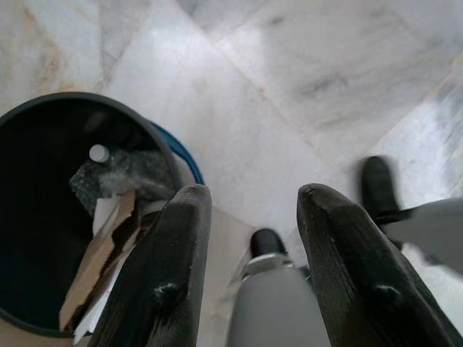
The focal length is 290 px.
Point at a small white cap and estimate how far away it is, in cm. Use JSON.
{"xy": [98, 152], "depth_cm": 48.6}
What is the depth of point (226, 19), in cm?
63.6
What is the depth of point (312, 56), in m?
0.622
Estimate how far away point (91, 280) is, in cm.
35.4
